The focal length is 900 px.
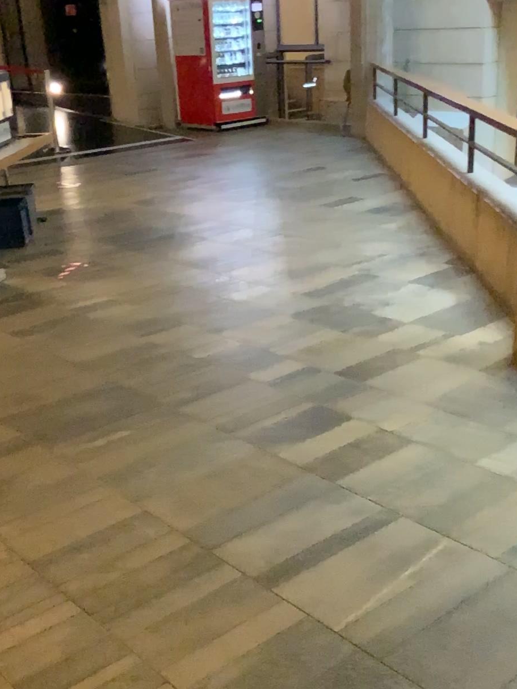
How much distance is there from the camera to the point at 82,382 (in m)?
4.33

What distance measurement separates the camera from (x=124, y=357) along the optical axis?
4613 millimetres

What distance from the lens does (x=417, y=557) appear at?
278 cm

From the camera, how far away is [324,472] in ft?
10.9

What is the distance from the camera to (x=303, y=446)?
11.6 ft

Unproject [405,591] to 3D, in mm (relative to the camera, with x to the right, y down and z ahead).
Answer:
(433, 726, 2621)

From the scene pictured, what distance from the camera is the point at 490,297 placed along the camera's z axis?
4.99 metres

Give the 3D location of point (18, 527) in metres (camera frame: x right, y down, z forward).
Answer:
(-0.83, 0.63, 3.08)

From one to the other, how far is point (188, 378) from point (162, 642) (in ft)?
6.41

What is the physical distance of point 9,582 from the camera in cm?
277

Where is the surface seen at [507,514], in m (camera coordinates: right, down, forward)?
(0.83, 0.57, 2.99)

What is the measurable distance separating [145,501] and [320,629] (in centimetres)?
96

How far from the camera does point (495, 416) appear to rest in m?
3.70

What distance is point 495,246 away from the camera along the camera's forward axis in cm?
476
